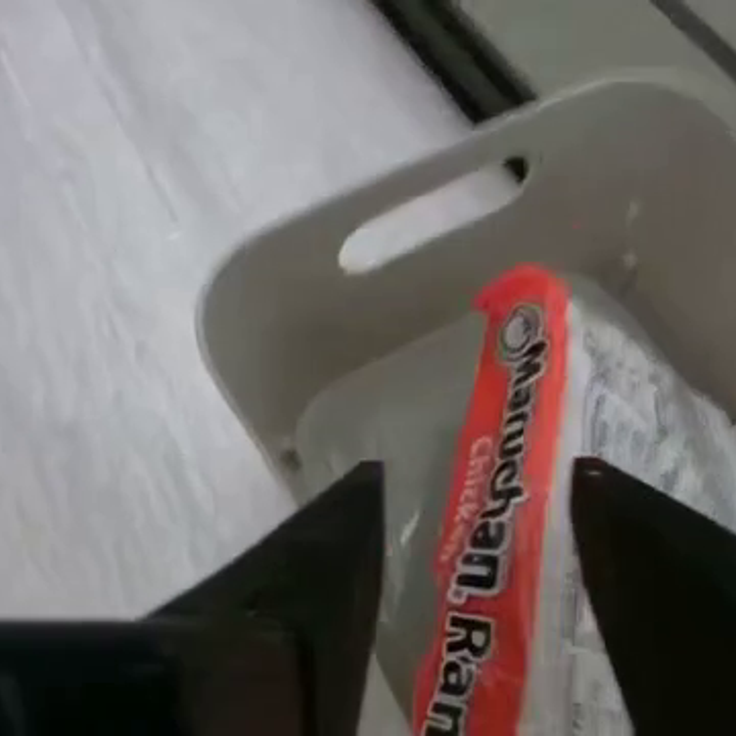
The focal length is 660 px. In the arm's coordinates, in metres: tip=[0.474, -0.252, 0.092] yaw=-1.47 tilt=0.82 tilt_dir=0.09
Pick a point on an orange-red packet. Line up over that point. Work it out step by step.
Orange-red packet: pixel (501, 510)
Where the gripper would land: (465, 510)
Offset right in the picture ≈ 0.006 m
Offset up in the picture ≈ -0.001 m
Picture right, in the arm's axes = (cos(yaw), sin(yaw)) = (cos(-1.47), sin(-1.47)) = (0.101, -0.995)
Picture up, in the arm's axes = (-sin(yaw), cos(yaw)) = (0.995, 0.101)
Move = offset right * picture right + offset up * picture up = 0.006 * (0.101, -0.995) + (-0.001) * (0.995, 0.101) = (0.000, -0.006) m
Goal = tip + move = (0.474, -0.252) + (0.000, -0.006) = (0.474, -0.258) m
Length of the move = sqrt(0.000^2 + (-0.006)^2) = 0.006 m
Lined up before moving (within 0.02 m)? 0.006 < 0.02, so yes
